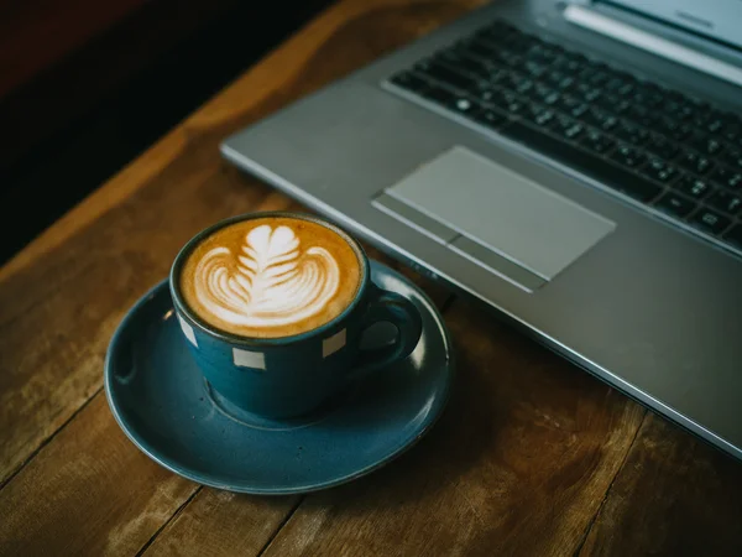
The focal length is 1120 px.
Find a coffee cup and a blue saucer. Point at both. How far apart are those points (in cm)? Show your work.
Coffee cup: pixel (283, 311), depth ≈ 48.2 cm
Blue saucer: pixel (259, 442), depth ≈ 50.4 cm
Offset in the image plane ≈ 6.1 cm
Depth offset = 50.4 - 48.2 = 2.2 cm
Distance = √(offset in the image plane² + depth offset²) = √(6.1² + 2.2²) = 6.5 cm
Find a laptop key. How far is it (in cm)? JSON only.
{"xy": [584, 162], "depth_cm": 62.4}
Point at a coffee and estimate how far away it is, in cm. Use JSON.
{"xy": [270, 276], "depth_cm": 49.9}
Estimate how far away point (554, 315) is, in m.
0.541
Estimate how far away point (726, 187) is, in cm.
60.0
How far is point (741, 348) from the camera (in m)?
0.527
